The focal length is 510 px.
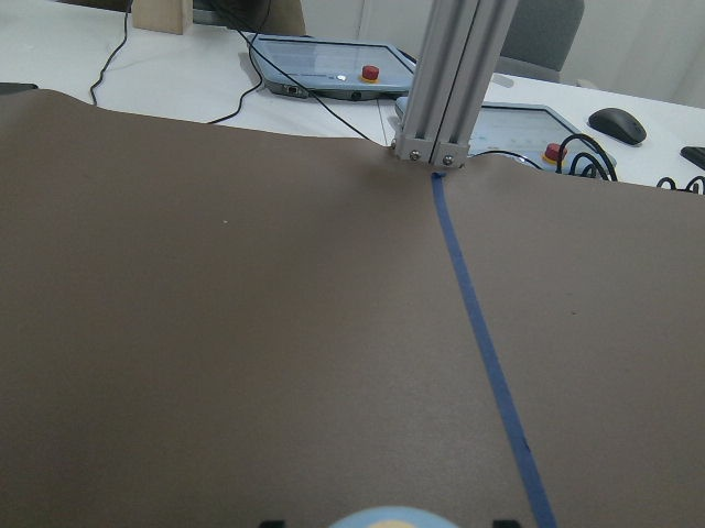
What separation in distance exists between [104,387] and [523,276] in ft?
0.922

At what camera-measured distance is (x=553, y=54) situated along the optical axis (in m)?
1.649

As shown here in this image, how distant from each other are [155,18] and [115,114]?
0.602 m

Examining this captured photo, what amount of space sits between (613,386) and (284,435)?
19.8cm

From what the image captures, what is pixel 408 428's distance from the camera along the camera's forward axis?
25.8 cm

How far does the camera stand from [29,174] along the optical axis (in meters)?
0.366

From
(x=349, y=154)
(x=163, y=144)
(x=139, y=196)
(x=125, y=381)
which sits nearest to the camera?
(x=125, y=381)

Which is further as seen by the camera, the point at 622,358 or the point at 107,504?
the point at 622,358

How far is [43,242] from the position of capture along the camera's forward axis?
1.032 ft

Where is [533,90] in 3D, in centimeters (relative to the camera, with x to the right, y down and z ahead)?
(37.7, -36.6, 106.5)

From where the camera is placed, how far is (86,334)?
268 millimetres

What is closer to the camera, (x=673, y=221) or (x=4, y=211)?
(x=4, y=211)

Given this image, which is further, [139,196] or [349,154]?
[349,154]

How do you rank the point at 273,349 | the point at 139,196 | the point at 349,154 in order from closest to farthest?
the point at 273,349
the point at 139,196
the point at 349,154

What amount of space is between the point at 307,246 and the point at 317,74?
57.8 cm

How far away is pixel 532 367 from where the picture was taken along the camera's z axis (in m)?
0.305

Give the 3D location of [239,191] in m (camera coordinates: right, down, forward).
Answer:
(-0.087, -0.058, 0.395)

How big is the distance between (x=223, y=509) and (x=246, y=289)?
13.5 centimetres

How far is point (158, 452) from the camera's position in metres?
0.226

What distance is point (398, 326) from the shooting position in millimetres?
313

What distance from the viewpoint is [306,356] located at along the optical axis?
281 mm

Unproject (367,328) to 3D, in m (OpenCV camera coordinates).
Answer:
(0.009, 0.037, 0.306)

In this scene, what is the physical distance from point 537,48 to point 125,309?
5.560ft
